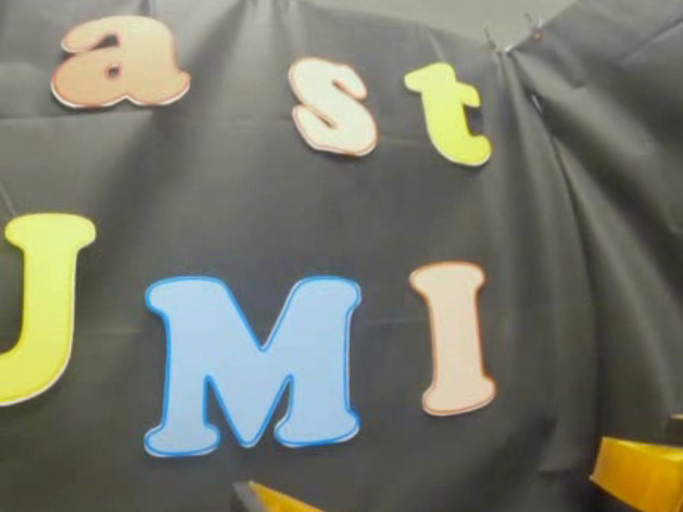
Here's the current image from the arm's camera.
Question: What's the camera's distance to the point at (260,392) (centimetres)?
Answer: Around 80.7 centimeters.

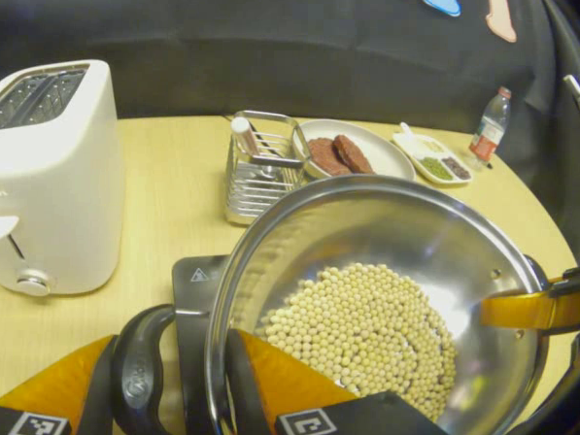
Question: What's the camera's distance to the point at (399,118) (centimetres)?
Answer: Around 72.6 centimeters.

